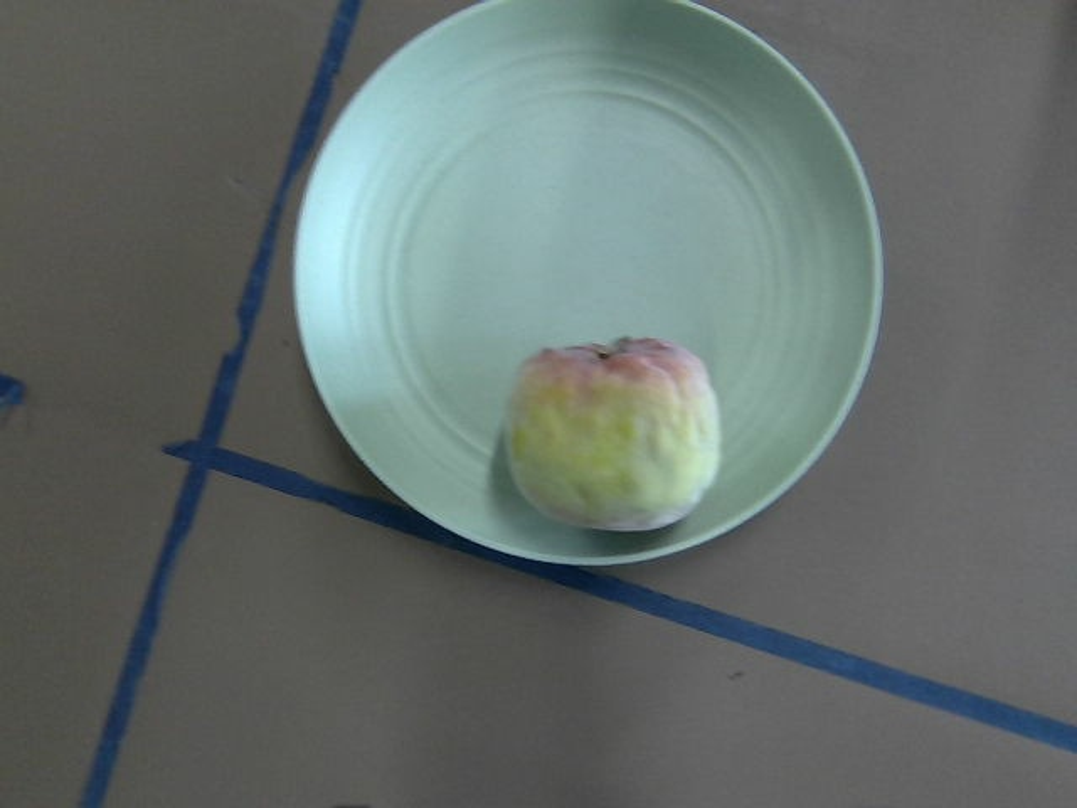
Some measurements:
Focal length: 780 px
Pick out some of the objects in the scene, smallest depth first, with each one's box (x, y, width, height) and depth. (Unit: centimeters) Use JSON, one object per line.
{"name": "yellow and pink apple", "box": [507, 338, 213, 192], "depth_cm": 25.4}
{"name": "light green plate", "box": [296, 0, 586, 564], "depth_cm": 33.1}

